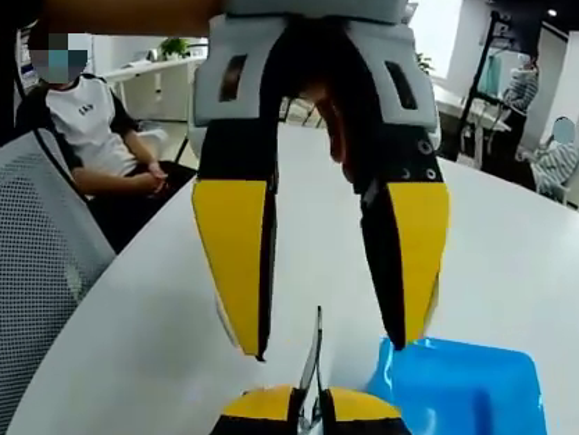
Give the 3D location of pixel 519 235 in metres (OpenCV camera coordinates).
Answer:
(0.376, 0.017, 0.373)

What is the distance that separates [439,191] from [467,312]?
225 mm

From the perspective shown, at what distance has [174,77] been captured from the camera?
282.8cm

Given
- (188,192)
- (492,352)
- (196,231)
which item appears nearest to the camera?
(492,352)

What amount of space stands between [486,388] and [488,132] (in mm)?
2236

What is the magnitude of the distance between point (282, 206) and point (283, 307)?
157 mm

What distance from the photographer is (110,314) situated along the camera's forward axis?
0.682ft

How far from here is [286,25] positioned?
0.10 metres

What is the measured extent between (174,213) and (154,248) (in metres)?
0.07

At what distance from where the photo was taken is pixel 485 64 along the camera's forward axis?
1.28m

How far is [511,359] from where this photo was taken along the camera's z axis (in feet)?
0.47

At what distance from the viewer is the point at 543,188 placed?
57.98 inches

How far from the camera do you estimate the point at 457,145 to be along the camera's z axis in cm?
181.8

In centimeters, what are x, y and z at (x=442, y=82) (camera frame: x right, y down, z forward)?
(203.3, -194.3, 336.1)

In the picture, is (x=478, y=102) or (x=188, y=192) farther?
(x=478, y=102)

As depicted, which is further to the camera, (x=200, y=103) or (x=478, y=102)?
(x=478, y=102)

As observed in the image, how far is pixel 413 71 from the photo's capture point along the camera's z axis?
0.317ft
